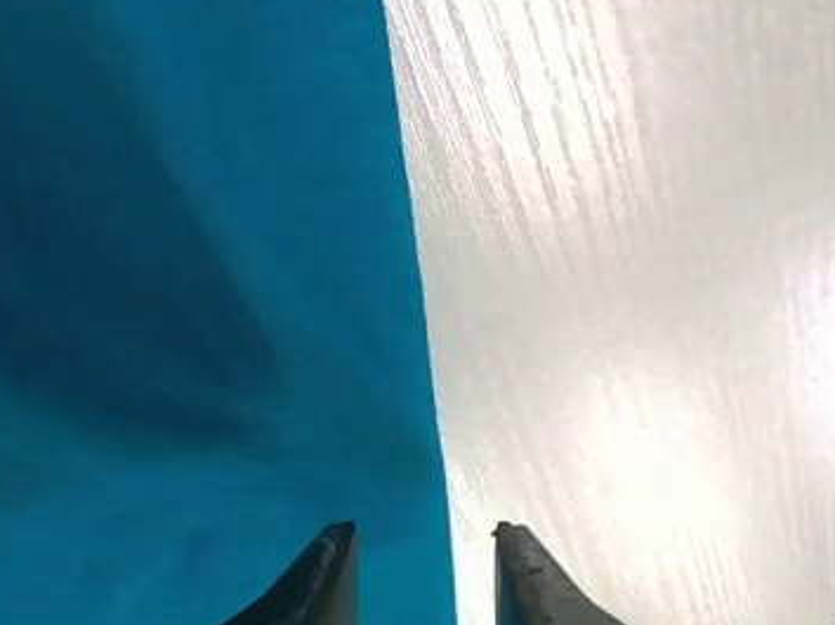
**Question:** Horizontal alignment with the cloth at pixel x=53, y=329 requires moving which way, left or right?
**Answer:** I'm going with left.

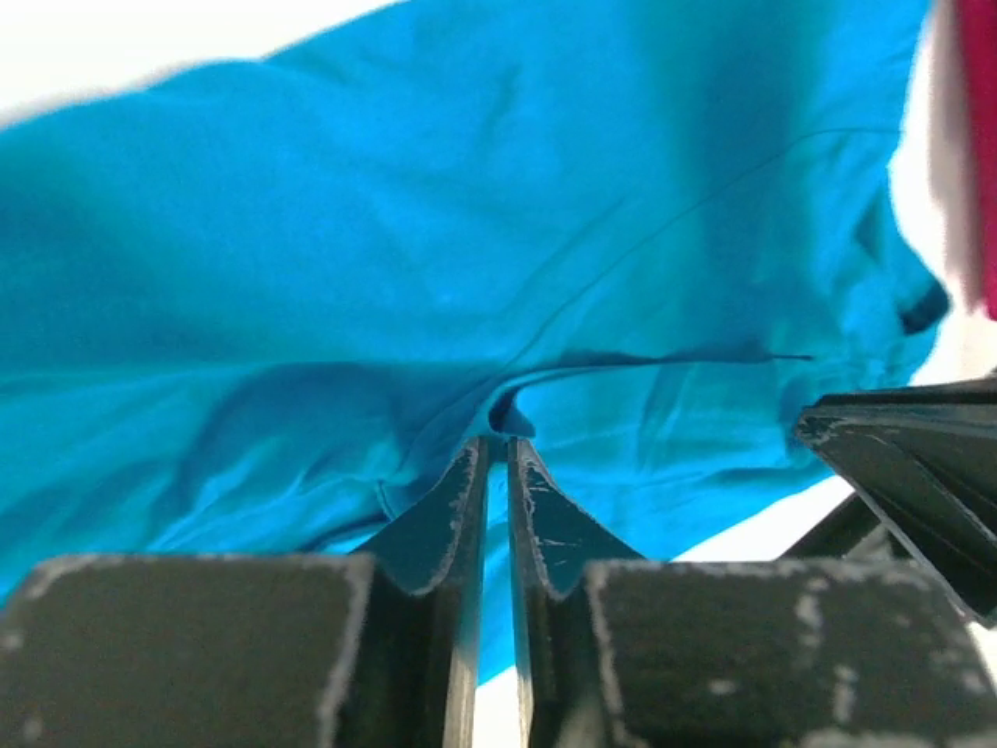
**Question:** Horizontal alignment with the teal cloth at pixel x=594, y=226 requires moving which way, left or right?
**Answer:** I'm going with right.

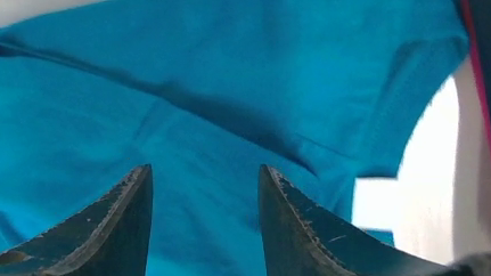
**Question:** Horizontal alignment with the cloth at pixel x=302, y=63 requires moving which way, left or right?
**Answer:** I'm going with right.

